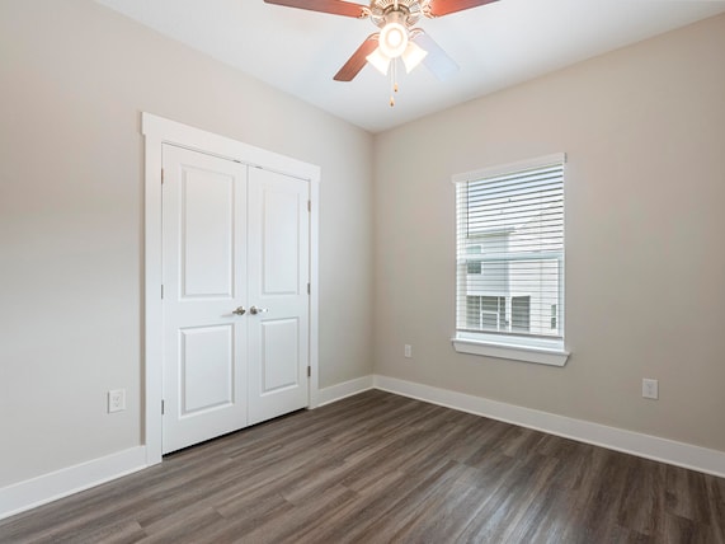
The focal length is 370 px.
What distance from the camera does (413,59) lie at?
197cm

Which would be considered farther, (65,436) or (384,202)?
(384,202)

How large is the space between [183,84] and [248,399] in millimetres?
2334

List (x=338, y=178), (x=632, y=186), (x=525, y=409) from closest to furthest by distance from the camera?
1. (x=632, y=186)
2. (x=525, y=409)
3. (x=338, y=178)

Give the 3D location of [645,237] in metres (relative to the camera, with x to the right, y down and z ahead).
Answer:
(1.88, -0.23, 2.47)

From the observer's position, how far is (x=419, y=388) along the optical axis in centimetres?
368

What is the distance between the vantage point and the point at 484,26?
7.69ft

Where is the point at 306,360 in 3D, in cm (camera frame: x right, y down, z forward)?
(-51, 80, 340)

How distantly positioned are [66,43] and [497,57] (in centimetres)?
269

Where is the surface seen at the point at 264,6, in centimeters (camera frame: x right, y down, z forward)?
(-57, -155, 220)

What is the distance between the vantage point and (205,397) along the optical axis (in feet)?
8.80

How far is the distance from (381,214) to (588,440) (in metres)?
2.68

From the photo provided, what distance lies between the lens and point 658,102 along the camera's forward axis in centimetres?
243

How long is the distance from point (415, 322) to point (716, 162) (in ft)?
8.14

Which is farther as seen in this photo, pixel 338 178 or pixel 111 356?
pixel 338 178

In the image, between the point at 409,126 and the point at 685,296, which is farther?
the point at 409,126

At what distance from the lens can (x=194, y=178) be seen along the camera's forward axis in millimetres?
2616

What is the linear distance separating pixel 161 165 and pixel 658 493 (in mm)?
3504

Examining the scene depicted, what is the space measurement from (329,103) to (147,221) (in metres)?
1.91

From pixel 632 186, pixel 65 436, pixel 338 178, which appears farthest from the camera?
pixel 338 178

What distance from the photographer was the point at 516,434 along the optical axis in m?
2.84

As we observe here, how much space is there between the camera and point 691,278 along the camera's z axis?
2.32 metres

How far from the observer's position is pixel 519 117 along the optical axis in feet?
9.97
